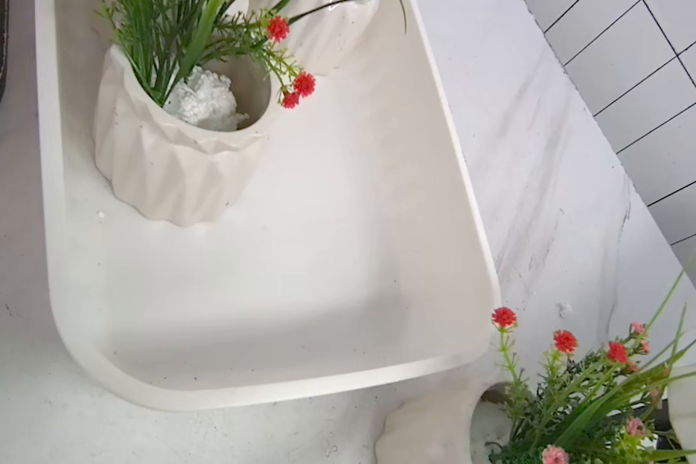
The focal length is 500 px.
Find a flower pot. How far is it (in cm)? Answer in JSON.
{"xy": [177, 170], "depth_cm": 25.4}
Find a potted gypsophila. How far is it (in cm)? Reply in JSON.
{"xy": [177, 96], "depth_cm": 25.5}
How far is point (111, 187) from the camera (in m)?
0.29
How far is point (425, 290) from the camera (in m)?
0.36
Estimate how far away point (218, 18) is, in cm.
24.7
